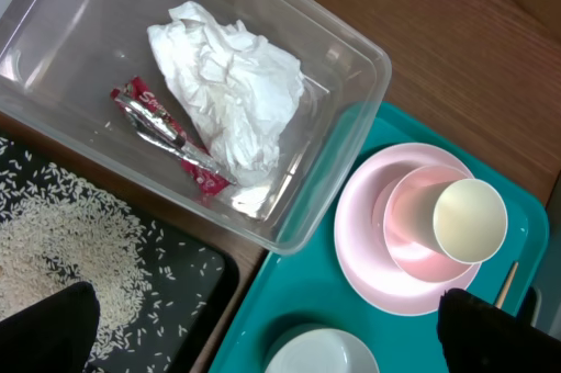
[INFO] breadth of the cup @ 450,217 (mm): 69
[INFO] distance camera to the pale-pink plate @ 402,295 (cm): 39
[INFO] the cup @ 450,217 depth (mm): 326
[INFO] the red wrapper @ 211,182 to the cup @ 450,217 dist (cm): 23
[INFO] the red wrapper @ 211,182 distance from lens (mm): 343
